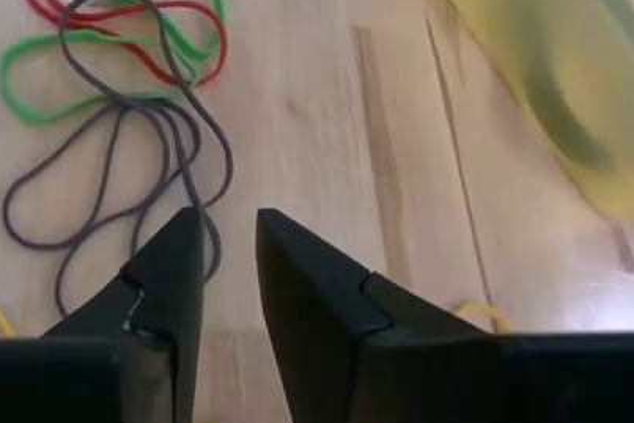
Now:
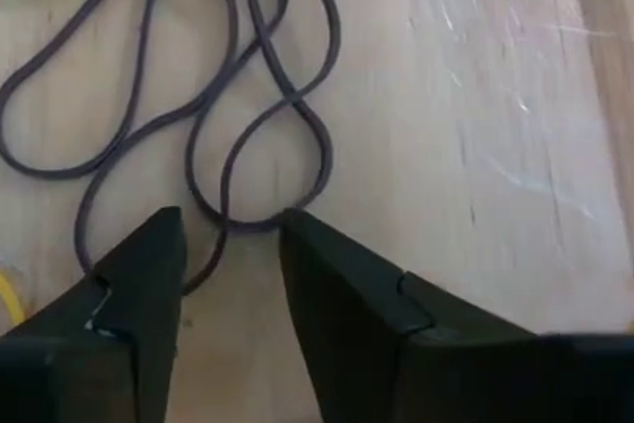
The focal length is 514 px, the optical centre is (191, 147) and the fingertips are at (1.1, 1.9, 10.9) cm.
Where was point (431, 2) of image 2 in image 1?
[287, 155]
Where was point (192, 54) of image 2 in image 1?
[138, 175]
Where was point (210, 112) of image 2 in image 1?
[147, 213]
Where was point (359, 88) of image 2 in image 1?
[240, 209]
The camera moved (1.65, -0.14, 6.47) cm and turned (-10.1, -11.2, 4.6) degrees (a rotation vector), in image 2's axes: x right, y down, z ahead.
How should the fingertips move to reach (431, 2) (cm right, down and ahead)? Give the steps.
In image 1: (287, 155)
Lens distortion: small
With the camera's turn undone = (287, 155) rotated by (10.1, 11.2, -4.6) degrees = (395, 49)
Shift in y = 49 - 2 = 47 px
Pixels from centre = 49 - 147 = -98 px
Depth = (focal length * move down - pixels from centre * move ahead) / shift = (514 * (-0.14) - (-98) * 6.47) / 47 = (-71.96 - (-634.06)) / 47 = 562.1 / 47 = 12.0 cm
Right of the camera = (x - centre x) * depth / focal length = (431 - 191) * 12.0 / 514 = 5.6 cm
Down from the camera = (y - centre y) * depth / focal length = (2 - 147) * 12.0 / 514 = -3.4 cm
From the fingertips = (right, down, depth) - fingertips = (5.6, -3.4, 12.0) - (1.1, 1.9, 10.9) = (4.5, -5.3, 1.1) cm
Would closing now pinch that exact spot? no
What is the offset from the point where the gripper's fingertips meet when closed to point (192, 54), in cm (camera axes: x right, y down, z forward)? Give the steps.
In image 1: (138, 175)
Lens distortion: small
With the camera's turn undone = (138, 175) rotated by (10.1, 11.2, -4.6) degrees = (238, 84)
Shift in x = 238 - 192 = 46 px
Pixels from centre = 238 - 191 = 47 px
Depth = (focal length * move right - pixels from centre * move ahead) / shift = (514 * 1.65 - 47 * 6.47) / 46 = (848.1 - 304.09) / 46 = 544.01 / 46 = 11.8 cm
Right of the camera = (x - centre x) * depth / focal length = (192 - 191) * 11.8 / 514 = 0.0 cm
Down from the camera = (y - centre y) * depth / focal length = (54 - 147) * 11.8 / 514 = -2.1 cm
From the fingertips = (right, down, depth) - fingertips = (0.0, -2.1, 11.8) - (1.1, 1.9, 10.9) = (-1.1, -4.0, 0.9) cm
Would closing now pinch that exact spot? no
